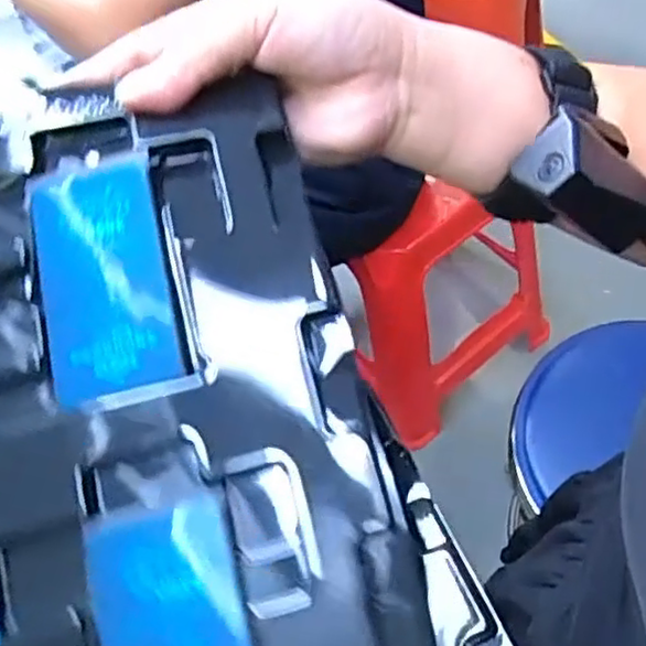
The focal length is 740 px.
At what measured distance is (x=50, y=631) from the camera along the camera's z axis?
240 millimetres

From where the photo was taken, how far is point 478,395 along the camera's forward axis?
1.328 metres

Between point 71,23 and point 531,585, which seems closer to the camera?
point 531,585

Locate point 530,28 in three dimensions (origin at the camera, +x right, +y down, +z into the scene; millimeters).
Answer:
(471, -659, 1572)

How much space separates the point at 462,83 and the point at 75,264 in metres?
0.165

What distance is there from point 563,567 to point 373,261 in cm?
66.7

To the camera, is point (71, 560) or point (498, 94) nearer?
point (71, 560)

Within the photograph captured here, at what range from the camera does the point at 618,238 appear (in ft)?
0.996

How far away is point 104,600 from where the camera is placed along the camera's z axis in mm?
242

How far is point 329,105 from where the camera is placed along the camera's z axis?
295 mm

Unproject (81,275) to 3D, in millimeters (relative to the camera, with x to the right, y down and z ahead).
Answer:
(-81, -17, 271)

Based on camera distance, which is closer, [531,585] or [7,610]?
[7,610]

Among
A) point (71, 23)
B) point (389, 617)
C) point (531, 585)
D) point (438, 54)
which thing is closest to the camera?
point (389, 617)

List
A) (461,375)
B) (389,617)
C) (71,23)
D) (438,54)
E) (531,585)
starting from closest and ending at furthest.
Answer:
(389,617) < (438,54) < (531,585) < (71,23) < (461,375)

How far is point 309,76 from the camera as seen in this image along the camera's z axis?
11.32 inches

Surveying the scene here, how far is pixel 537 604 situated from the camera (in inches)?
15.35

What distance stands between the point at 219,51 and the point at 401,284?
2.613 ft

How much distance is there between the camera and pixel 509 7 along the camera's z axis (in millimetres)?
1430

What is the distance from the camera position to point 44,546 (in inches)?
9.76

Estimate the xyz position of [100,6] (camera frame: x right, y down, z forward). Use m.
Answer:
(-0.167, -0.249, 0.601)

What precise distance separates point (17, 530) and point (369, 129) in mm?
187

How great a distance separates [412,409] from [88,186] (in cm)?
105.1

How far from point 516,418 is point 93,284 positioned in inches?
26.54
